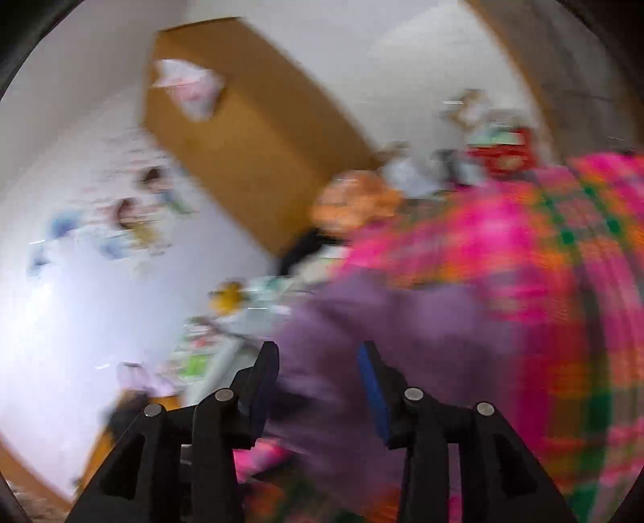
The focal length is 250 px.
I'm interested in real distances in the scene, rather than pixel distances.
(1) I want to know how far the point at x=188, y=416 is from the point at x=172, y=219. Round it. Reply in plain English.
Solution: As the crow flies, the point at x=188, y=416 to the point at x=172, y=219 is 157cm.
(2) What's the spatial distance between the point at x=506, y=246 and the point at x=169, y=139? Round it. Reply in plain English.
Solution: In the real scene, the point at x=506, y=246 and the point at x=169, y=139 are separated by 176cm, point to point.
(3) Compare the depth of the point at x=409, y=400 and the point at x=169, y=139; which is closer to the camera? Reply in plain English.
Solution: Comparing the point at x=409, y=400 and the point at x=169, y=139, the smaller distance from the camera belongs to the point at x=409, y=400.
(4) Looking at this photo, what's the depth of the point at x=203, y=175? Round it. Reply in plain English.
Solution: From where the picture was taken, the point at x=203, y=175 is about 133cm away.
(5) From the camera, how far is the point at x=172, y=219? Round it. Reply in plain English.
Solution: The point at x=172, y=219 has a depth from the camera of 130cm.
(6) how far away is the point at x=506, y=246 from the camera in this shot
Round it. Reply in plain English.
Solution: The camera sees the point at x=506, y=246 at a depth of 22cm.
(7) How far from the camera would you say the point at x=171, y=157 is? Round it. Reply in plain English.
Solution: The point at x=171, y=157 lies at roughly 128cm from the camera.
(8) What's the distance between the point at x=171, y=157 and the point at x=409, y=400? Round it. Reply in plain English.
Solution: The distance separating the point at x=171, y=157 and the point at x=409, y=400 is roughly 182cm.
